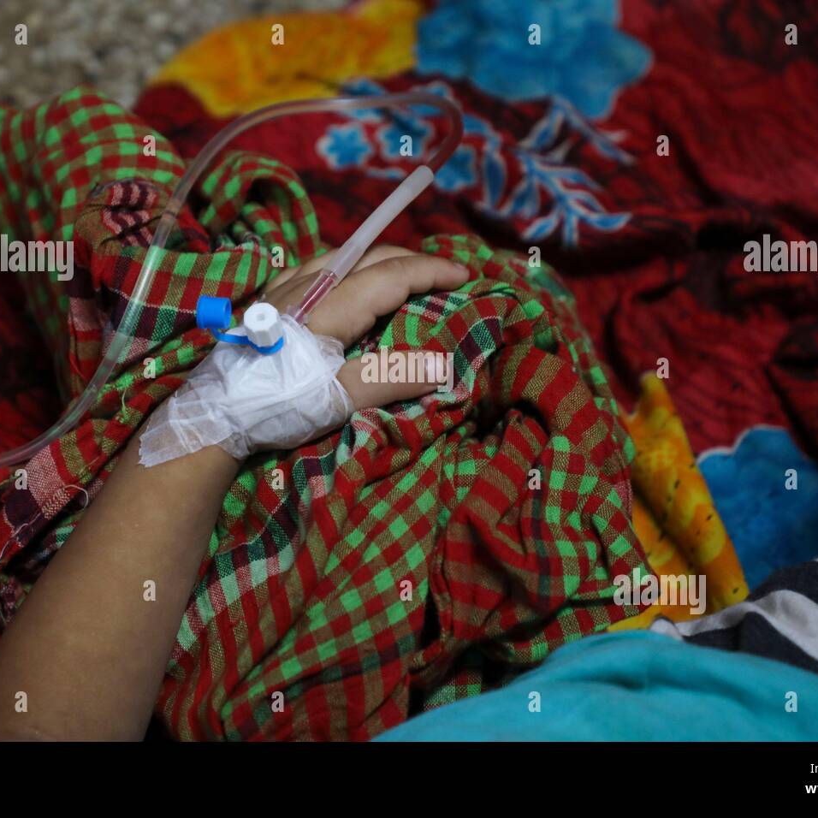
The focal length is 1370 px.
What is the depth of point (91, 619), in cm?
59.9
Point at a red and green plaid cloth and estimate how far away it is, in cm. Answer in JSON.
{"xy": [352, 506], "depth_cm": 64.1}
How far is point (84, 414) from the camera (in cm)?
69.0
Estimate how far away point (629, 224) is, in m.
0.839
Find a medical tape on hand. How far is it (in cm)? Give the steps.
Position in the image: (254, 400)
Edges: (140, 442), (343, 364)
Apparent size = √((343 − 140)² + (442 − 364)²) = 217 px
True size ≈ 10.0 cm
Depth = focal length × true size ÷ apparent size = 1370 × 10.0 ÷ 217 = 63.1 cm
